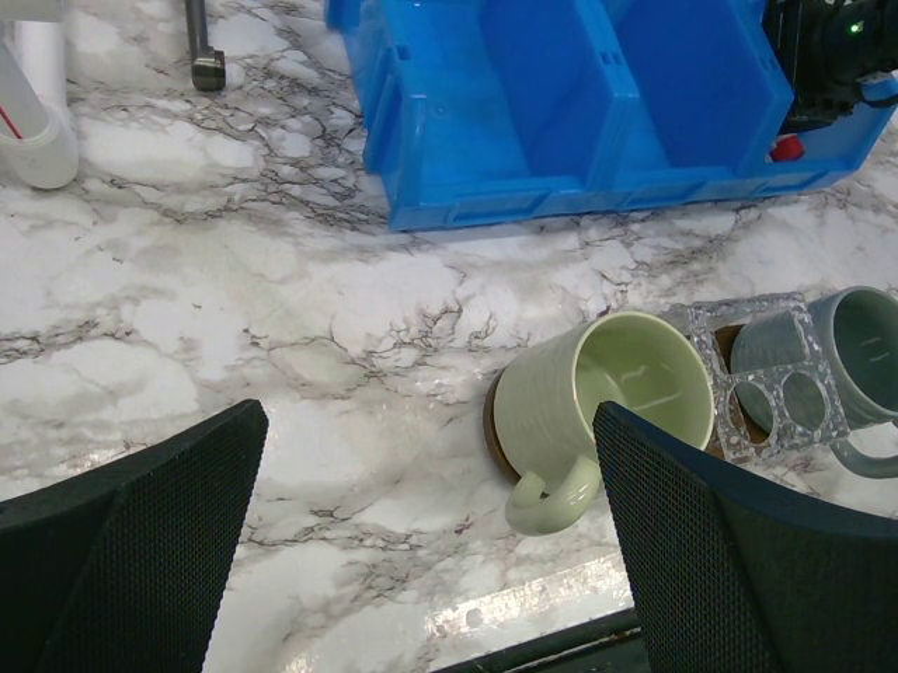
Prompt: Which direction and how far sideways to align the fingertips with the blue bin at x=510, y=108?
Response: right by 55 mm

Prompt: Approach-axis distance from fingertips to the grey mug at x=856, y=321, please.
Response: 183 mm

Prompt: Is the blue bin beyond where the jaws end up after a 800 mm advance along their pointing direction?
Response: no

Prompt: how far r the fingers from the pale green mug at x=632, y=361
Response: 230 mm

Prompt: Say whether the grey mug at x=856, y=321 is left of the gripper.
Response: no

